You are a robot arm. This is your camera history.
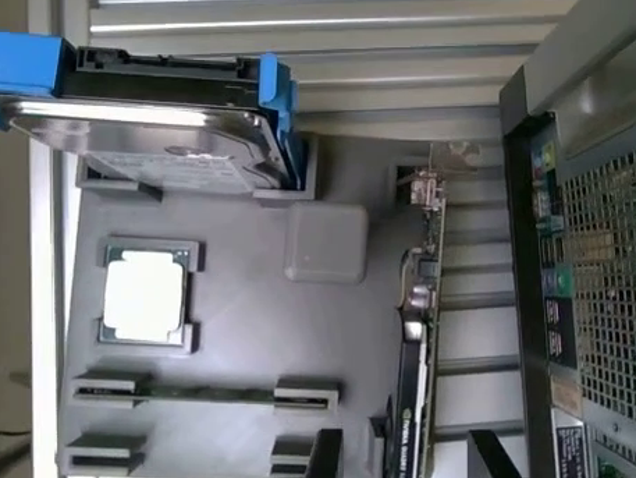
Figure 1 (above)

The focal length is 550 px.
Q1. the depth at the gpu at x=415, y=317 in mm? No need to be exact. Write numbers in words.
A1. two hundred forty-nine millimetres

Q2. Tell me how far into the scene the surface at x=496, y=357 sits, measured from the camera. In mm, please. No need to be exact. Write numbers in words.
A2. three hundred twenty-six millimetres

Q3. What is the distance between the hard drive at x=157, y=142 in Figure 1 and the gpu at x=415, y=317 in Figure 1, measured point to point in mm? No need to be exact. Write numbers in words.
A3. one hundred thirty-three millimetres

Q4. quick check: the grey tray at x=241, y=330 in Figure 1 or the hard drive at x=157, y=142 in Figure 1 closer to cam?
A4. the hard drive

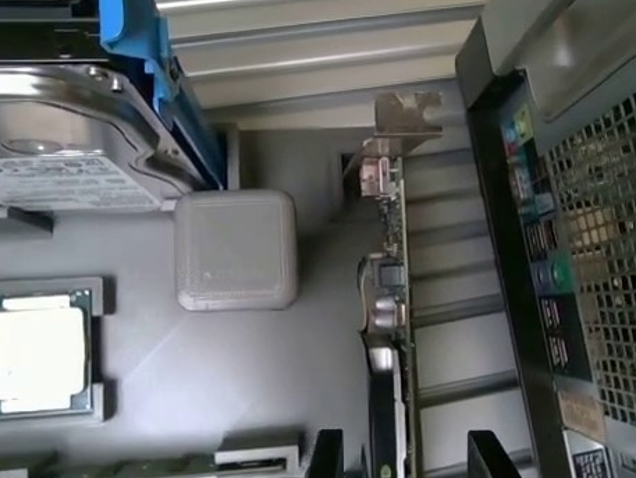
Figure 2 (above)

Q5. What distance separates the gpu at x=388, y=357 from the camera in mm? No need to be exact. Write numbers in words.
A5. one hundred eighty-eight millimetres

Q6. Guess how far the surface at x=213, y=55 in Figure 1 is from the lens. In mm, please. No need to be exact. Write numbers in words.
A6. three hundred fifty-one millimetres

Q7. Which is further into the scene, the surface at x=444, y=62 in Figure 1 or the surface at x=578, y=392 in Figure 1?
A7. the surface at x=444, y=62 in Figure 1

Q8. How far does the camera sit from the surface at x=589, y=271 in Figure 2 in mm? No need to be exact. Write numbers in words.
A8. two hundred five millimetres

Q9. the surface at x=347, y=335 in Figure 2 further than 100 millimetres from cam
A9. yes

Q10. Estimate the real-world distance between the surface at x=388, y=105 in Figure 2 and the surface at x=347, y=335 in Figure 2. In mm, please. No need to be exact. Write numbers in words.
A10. one hundred forty-six millimetres

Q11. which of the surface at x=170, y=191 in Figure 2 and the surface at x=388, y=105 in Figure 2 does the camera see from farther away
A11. the surface at x=170, y=191 in Figure 2

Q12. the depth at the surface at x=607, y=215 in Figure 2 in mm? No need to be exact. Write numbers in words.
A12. one hundred eighty-seven millimetres

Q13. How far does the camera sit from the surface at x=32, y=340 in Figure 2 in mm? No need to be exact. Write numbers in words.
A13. two hundred fifty-one millimetres

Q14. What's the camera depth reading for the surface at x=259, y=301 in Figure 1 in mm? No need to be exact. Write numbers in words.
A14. three hundred thirty millimetres

